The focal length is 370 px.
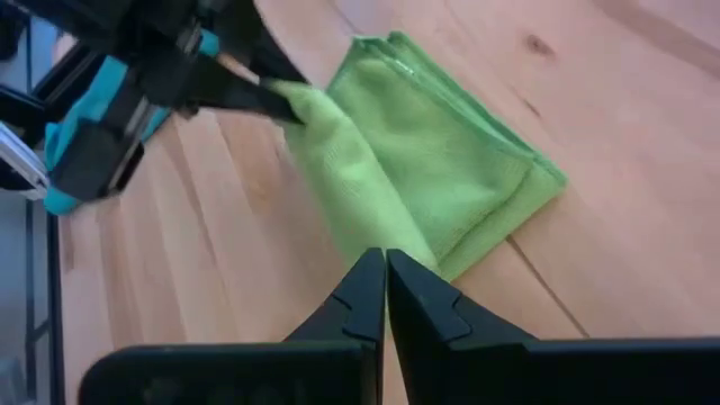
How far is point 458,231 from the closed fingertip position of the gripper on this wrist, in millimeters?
92

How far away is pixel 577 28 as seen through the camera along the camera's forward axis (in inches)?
8.18

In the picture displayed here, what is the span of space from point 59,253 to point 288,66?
0.356 metres

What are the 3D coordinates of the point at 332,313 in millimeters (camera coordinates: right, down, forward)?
(-5, 21, 66)

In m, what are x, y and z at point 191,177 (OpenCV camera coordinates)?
(-0.145, -0.020, 0.319)

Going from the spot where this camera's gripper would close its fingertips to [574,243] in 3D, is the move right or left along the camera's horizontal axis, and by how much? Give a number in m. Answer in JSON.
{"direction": "right", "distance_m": 0.095}

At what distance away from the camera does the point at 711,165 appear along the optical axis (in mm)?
162

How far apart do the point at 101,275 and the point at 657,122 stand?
0.426 metres

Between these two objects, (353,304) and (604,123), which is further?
(604,123)

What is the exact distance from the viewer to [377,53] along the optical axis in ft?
0.805

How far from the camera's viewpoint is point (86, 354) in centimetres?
31.0

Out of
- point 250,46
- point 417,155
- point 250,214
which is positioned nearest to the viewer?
point 250,46

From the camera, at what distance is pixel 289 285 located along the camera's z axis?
24.1 cm

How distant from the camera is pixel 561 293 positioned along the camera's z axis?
17.3cm

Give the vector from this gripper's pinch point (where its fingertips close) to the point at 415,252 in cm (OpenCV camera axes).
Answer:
(1.7, 0.6, 6.5)

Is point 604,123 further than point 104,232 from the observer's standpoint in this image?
No

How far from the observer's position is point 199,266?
28.2cm

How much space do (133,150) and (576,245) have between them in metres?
0.211

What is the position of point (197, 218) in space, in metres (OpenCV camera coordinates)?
(-0.131, 0.015, 0.299)

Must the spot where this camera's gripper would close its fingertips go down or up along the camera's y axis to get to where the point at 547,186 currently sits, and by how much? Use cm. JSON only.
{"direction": "up", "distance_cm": 2.6}

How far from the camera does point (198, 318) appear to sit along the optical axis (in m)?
0.266

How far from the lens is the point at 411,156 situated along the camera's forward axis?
22.1 cm

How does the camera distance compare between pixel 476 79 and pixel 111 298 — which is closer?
pixel 476 79

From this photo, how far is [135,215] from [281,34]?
21.4cm

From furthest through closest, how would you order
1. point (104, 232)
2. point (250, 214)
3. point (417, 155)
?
1. point (104, 232)
2. point (250, 214)
3. point (417, 155)

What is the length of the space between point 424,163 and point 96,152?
0.530 feet

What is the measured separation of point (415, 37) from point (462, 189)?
124mm
